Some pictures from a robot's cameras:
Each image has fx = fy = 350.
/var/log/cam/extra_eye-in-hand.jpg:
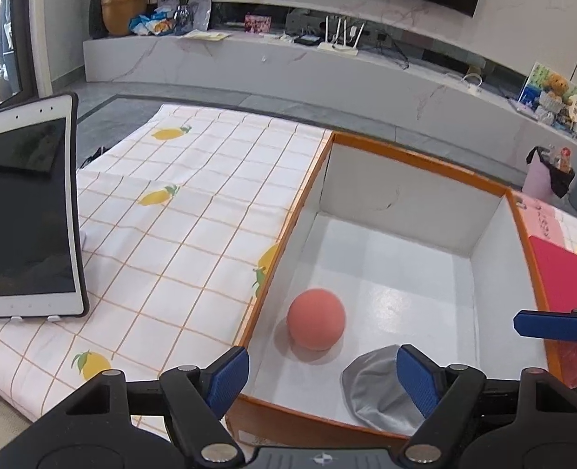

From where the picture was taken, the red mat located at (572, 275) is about 0.236 metres away.
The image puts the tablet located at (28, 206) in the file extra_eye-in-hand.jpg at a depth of 0.253 metres.
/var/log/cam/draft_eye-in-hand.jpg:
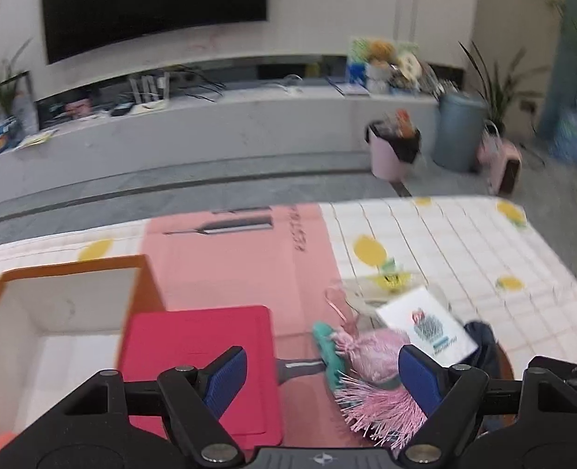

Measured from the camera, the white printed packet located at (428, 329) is 0.311 metres away.
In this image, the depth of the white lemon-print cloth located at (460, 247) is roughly 0.464 metres.
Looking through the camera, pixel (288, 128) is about 1.598 metres away.
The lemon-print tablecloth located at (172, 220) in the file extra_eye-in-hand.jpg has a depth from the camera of 0.392 metres.
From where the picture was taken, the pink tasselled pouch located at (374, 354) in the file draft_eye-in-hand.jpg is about 0.293 metres away.
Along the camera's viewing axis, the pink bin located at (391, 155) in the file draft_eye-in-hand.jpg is 1.378 metres out.
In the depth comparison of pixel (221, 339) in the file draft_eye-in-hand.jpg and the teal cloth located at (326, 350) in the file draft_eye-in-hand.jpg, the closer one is pixel (221, 339) in the file draft_eye-in-hand.jpg.
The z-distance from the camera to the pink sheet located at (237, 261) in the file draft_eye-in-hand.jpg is 0.445 metres.
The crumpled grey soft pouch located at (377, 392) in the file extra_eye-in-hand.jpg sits 0.251 metres from the camera.
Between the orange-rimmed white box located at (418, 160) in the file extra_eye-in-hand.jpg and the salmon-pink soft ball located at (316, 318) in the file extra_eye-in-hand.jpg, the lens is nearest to the salmon-pink soft ball.
